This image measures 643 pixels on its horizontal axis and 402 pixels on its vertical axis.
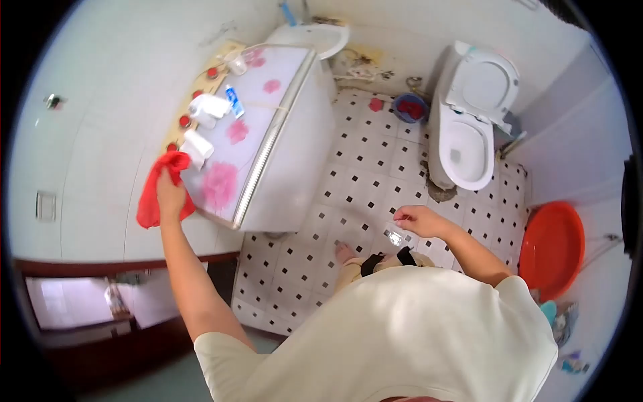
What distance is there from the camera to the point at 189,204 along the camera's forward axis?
55.7 cm

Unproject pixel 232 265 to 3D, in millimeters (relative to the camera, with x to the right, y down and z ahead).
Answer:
(-707, 459, 1429)

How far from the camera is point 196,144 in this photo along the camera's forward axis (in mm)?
617

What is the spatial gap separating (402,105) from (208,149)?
1310 millimetres

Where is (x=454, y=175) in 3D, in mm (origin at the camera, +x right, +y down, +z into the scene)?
(712, -163, 948)

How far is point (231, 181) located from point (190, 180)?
0.642ft

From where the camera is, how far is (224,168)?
0.620m

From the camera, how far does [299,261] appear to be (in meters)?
1.361

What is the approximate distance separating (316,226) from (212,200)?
0.836 meters

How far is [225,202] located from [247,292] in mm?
1061

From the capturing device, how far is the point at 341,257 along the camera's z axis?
1279 millimetres

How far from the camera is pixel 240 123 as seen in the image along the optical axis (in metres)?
0.626

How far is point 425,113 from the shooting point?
4.098 feet

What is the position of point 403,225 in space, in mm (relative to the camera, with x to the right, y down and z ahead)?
(176, 43, 429)

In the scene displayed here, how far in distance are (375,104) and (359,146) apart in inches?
14.34

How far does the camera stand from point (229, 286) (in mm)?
1421

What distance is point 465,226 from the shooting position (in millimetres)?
1147
